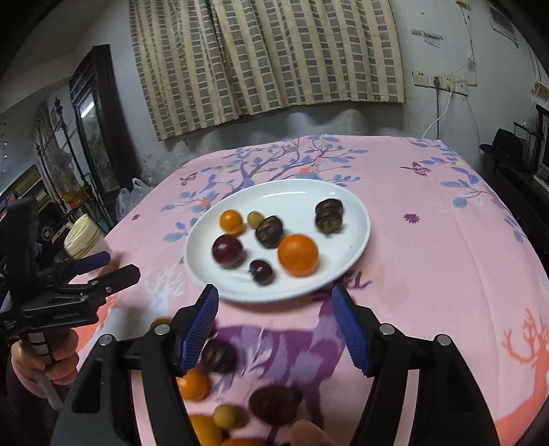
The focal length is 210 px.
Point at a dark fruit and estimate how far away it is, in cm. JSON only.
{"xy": [275, 404], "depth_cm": 11.5}
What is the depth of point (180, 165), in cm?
123.5
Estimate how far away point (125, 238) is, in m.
0.40
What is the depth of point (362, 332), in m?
0.07
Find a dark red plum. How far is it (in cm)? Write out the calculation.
Location: (227, 250)
Edge pixels: (220, 236), (235, 266)
Size in pixels = √((235 − 220)² + (266 − 236)²) = 34 px
Actual size ≈ 4.2 cm
Depth = focal length × actual size ÷ size in pixels = 210 × 4.2 ÷ 34 = 25.9 cm
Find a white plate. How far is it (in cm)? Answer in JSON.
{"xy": [206, 271], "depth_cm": 26.3}
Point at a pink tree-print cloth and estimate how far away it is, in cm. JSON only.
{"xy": [429, 240], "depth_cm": 22.6}
